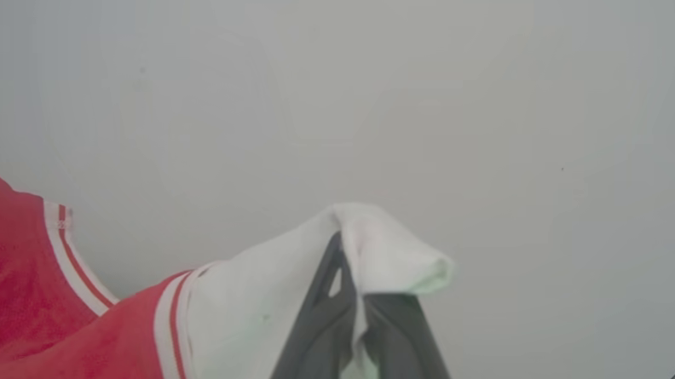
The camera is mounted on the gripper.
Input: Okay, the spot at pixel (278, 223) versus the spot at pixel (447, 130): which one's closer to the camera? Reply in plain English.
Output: That would be the spot at pixel (447, 130).
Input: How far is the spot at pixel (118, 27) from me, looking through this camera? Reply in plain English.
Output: About 0.563 m.
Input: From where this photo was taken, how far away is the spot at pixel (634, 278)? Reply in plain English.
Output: Roughly 0.476 m.
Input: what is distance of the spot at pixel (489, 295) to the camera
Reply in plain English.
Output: Its depth is about 0.546 m.
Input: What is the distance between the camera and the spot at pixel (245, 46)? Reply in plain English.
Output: Estimated at 0.516 m.
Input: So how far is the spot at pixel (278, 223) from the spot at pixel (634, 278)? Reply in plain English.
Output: Around 0.448 m.
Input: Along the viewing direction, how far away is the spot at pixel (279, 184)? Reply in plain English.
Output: Close to 0.582 m.
